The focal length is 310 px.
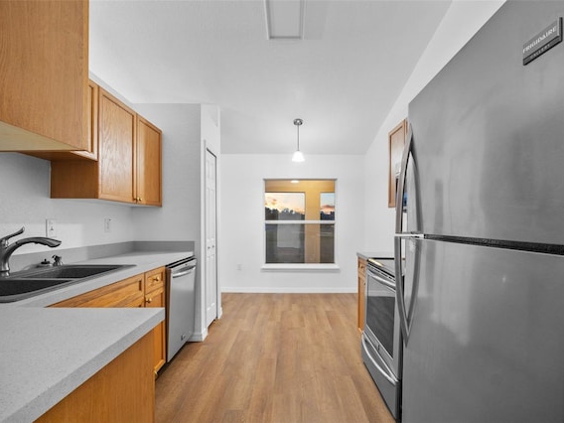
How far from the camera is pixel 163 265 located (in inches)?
98.1

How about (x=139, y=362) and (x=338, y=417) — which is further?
(x=338, y=417)

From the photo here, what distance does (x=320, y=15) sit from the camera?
2.34 m

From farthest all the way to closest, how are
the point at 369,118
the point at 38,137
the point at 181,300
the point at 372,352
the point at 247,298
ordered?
the point at 247,298 > the point at 369,118 > the point at 181,300 > the point at 372,352 > the point at 38,137

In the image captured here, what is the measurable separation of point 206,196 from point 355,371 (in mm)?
2232

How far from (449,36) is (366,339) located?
2.40 metres

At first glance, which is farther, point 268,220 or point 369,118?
point 268,220

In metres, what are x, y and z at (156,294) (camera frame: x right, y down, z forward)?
(-0.99, 0.65, 2.40)

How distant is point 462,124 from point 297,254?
15.6ft

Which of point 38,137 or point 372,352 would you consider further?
point 372,352

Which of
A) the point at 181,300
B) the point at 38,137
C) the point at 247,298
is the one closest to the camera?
the point at 38,137

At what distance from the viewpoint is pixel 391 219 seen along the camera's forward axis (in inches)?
143

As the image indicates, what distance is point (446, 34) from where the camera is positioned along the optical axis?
2.28 metres

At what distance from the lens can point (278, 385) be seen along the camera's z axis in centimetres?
229

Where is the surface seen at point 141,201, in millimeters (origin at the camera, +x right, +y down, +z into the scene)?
(-1265, -94, 2758)

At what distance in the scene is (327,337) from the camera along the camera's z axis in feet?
10.7

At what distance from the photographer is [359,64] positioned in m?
2.92

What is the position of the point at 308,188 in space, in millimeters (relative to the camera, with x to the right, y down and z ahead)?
(478, -424, 5540)

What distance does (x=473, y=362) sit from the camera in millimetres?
841

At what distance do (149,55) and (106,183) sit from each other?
4.24 feet

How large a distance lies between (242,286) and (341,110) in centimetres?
330

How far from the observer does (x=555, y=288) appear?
0.59 metres

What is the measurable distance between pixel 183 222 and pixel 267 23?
199cm
